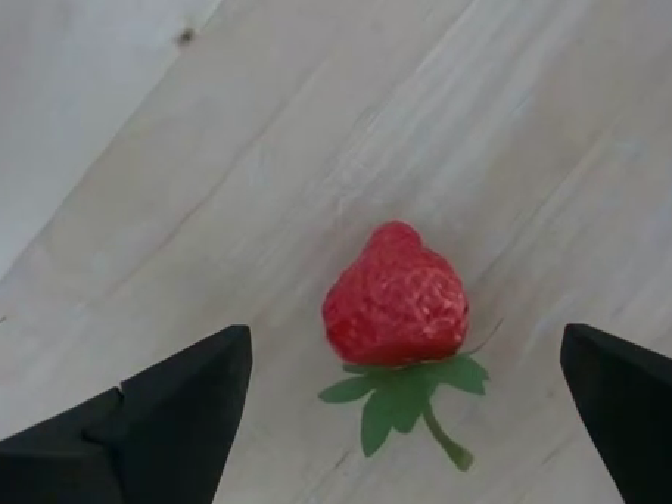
Operator: How far sideways must you move the gripper to be aligned with the strawberry near 394,298? Measure in cm.
Robot: 0.5 cm to the left
Operator: Gripper-frame vertical error to the strawberry near 394,298? Measure in cm.
Robot: 1.6 cm up
